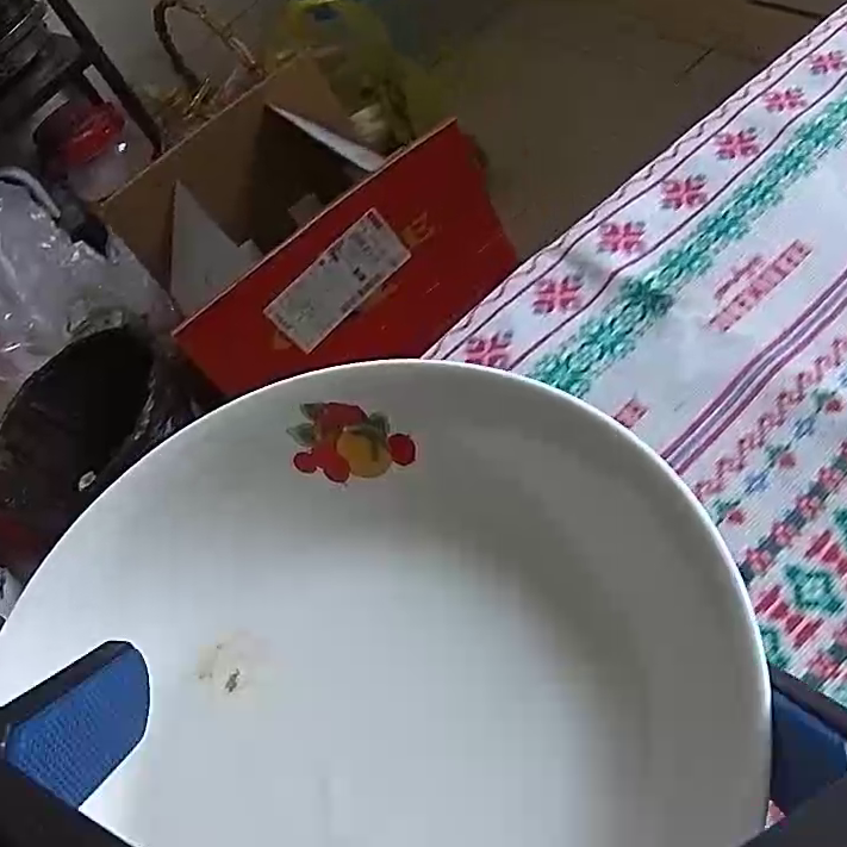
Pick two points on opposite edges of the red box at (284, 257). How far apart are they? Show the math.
Real span: about 30.4 cm
Opposite edges: (175, 333), (464, 134)
Apparent span = sqrt((464 - 175)^2 + (333 - 134)^2) = 351 px
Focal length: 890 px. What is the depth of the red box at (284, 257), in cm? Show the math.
Distance from the camera = focal length * real span / apparent span = 890 * 30.4 / 351 = 77.1 cm
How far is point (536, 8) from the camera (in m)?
1.509
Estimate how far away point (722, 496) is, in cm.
20.8
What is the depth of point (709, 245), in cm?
25.1
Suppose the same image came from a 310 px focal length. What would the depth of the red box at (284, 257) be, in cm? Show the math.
Distance from the camera = focal length * real span / apparent span = 310 * 30.4 / 351 = 26.8 cm
